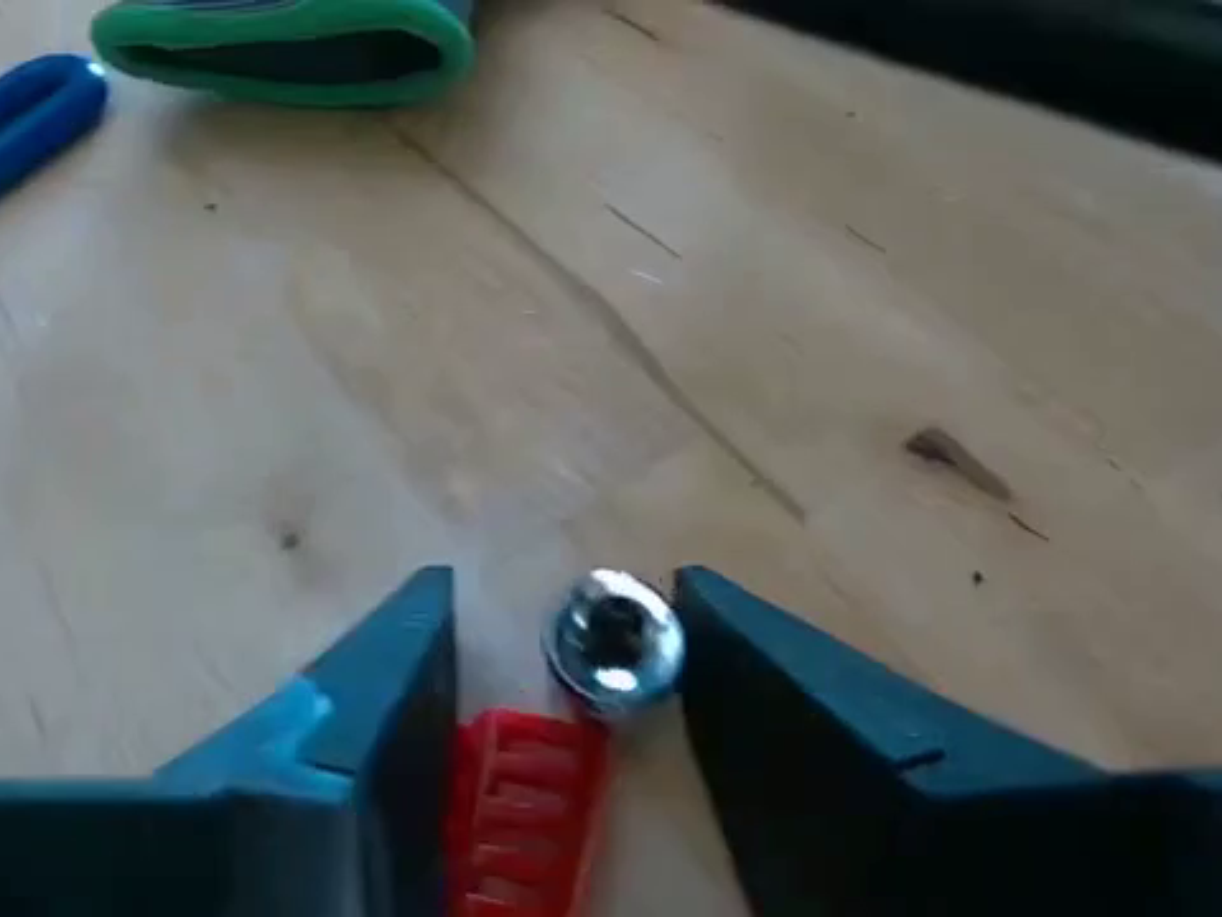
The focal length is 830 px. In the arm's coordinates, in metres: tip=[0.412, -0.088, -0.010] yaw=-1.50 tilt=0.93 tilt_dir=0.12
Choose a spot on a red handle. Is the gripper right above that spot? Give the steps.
Red handle: pixel (525, 780)
Where the gripper would land: (573, 600)
Error right in the image ≈ -0.007 m
Error up in the image ≈ -0.023 m
Image right, in the arm's axes = (cos(yaw), sin(yaw)) = (cos(-1.50), sin(-1.50)) = (0.071, -0.997)
Image up, in the arm's axes = (-sin(yaw), cos(yaw)) = (0.997, 0.071)
Move = error right × image right + error up × image up = -0.007 × (0.071, -0.997) + (-0.023) × (0.997, 0.071) = (-0.023, 0.005) m
Target = tip + move = (0.412, -0.088) + (-0.023, 0.005) = (0.389, -0.083) m
Distance to move = √((-0.023)² + 0.005²) = 0.024 m
Lined up (within 0.02 m)? 0.024 ≥ 0.02, so no
